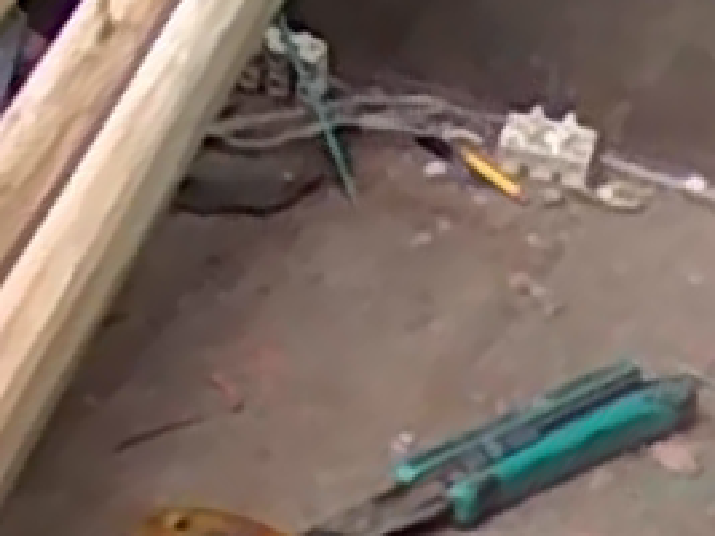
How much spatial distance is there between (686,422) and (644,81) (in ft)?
0.66

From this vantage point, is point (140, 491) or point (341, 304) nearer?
point (140, 491)

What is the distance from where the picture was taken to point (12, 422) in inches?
22.93

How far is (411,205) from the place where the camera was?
0.86 m

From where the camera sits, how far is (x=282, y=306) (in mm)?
792

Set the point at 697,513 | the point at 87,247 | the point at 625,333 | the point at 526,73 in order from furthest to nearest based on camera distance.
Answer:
the point at 526,73, the point at 625,333, the point at 697,513, the point at 87,247

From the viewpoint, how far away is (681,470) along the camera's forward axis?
2.372ft

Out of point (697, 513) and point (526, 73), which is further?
point (526, 73)

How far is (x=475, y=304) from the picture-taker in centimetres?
80.0

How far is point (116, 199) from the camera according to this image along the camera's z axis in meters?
0.64

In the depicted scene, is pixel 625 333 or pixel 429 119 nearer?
pixel 625 333

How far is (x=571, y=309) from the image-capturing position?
0.81 metres

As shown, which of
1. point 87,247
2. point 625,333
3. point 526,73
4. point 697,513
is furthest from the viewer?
point 526,73

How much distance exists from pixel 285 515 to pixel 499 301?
6.71 inches

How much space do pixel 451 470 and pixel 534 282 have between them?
15.5cm

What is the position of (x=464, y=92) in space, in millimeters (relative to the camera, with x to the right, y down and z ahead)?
(53, -87, 917)

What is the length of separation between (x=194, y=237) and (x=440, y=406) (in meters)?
0.15

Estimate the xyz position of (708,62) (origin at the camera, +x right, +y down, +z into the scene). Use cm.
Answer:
(16.2, -9.5, 85.1)

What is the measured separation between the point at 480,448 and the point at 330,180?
0.699 feet

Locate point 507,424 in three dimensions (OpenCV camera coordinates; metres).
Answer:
(0.058, 0.060, 0.704)

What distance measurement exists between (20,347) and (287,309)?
0.703 feet

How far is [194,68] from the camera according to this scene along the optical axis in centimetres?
68.7

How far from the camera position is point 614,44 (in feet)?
2.85
